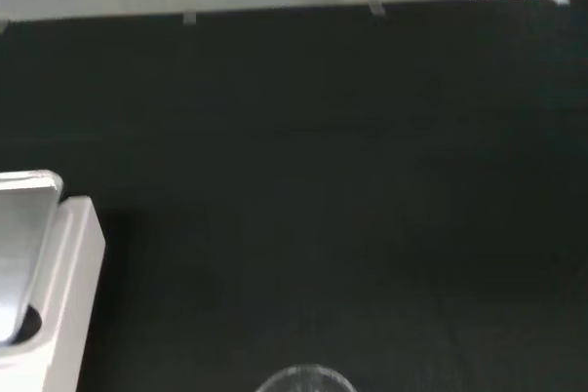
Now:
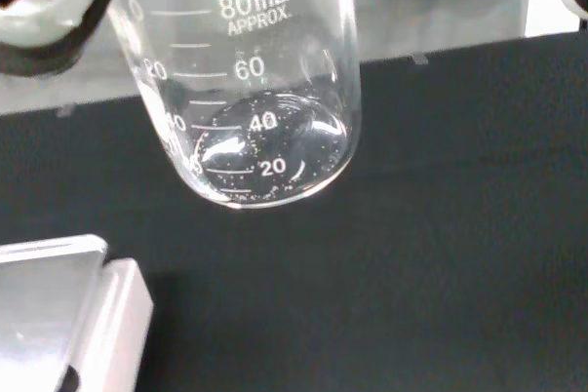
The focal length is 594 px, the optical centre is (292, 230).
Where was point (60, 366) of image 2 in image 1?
[20, 305]
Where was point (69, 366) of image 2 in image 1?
[29, 305]
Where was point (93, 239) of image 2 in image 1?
[47, 174]
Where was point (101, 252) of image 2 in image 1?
[56, 188]
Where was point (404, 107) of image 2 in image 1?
[360, 58]
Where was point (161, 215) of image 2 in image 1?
[110, 151]
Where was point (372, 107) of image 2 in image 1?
[329, 55]
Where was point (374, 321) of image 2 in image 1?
[330, 272]
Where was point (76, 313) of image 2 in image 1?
[34, 252]
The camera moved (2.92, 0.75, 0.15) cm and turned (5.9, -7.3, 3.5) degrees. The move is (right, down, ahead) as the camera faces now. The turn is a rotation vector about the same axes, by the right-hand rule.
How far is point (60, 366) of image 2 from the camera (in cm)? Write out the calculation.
Same point in image 1: (20, 305)
Lens distortion: small
Corrected for the turn = (20, 305) rotated by (-5.9, 7.3, -3.5) degrees = (109, 377)
Disparity in x = 109 - 60 = 49 px
Pixels from centre = 109 - 292 = -183 px
Depth = (focal length * move right - pixels from centre * move ahead) / disparity = (594 * 2.92 - (-183) * 0.15) / 49 = (1734.48 - (-27.45)) / 49 = 1761.93 / 49 = 36.0 cm
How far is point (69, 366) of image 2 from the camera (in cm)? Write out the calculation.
Same point in image 1: (29, 305)
Lens distortion: small
Corrected for the turn = (29, 305) rotated by (-5.9, 7.3, -3.5) degrees = (118, 377)
Disparity in x = 118 - 69 = 49 px
Pixels from centre = 118 - 292 = -174 px
Depth = (focal length * move right - pixels from centre * move ahead) / disparity = (594 * 2.92 - (-174) * 0.15) / 49 = (1734.48 - (-26.1)) / 49 = 1760.58 / 49 = 35.9 cm
